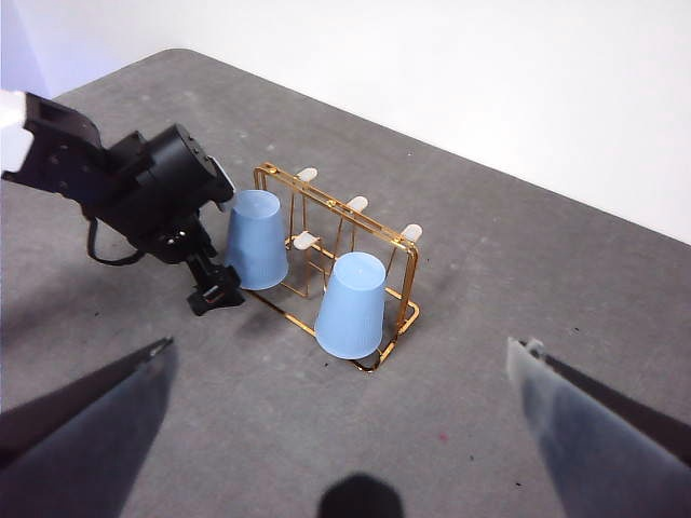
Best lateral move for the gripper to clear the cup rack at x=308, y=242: right.
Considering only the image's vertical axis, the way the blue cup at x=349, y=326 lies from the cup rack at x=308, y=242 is down.
